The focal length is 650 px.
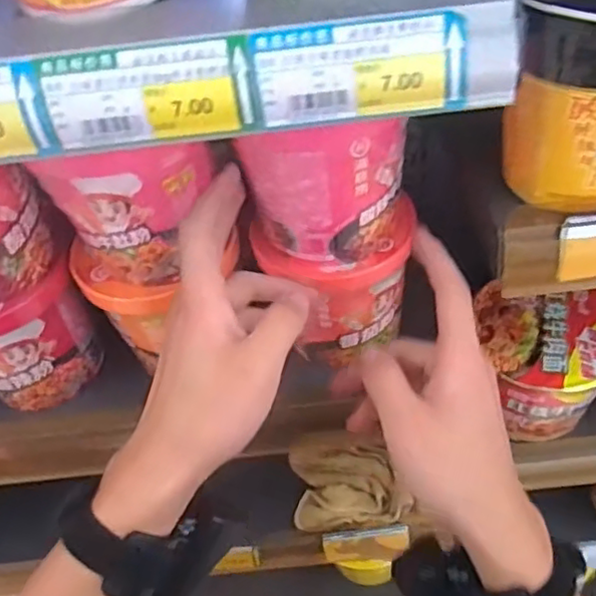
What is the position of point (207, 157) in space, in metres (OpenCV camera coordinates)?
(-0.051, -0.079, 0.382)

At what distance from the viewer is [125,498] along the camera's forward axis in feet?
1.03

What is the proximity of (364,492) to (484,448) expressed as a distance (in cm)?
36.9

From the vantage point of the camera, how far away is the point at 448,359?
0.33 meters

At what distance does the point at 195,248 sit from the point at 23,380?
22.0 centimetres

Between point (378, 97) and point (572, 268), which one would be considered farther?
point (572, 268)

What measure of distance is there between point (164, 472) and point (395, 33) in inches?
8.82

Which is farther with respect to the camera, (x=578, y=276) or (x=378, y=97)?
(x=578, y=276)

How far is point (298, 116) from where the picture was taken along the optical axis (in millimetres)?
291

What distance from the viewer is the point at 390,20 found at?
0.27 m

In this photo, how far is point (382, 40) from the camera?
275mm

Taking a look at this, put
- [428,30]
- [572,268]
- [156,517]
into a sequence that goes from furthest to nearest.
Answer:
[572,268] > [156,517] > [428,30]

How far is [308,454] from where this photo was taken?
698mm

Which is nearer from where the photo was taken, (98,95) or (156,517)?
(98,95)

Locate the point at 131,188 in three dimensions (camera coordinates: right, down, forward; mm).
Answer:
(-90, -59, 367)

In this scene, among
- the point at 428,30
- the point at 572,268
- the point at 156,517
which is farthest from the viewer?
the point at 572,268

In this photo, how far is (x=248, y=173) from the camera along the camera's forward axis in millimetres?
385

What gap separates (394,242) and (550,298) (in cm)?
20.2

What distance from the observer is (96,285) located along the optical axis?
1.456ft

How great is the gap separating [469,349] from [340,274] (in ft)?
0.39

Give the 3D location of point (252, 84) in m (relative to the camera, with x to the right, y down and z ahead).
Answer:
(-0.018, -0.089, 0.284)

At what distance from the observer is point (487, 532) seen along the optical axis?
31.0 cm

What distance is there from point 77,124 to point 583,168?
0.25 m
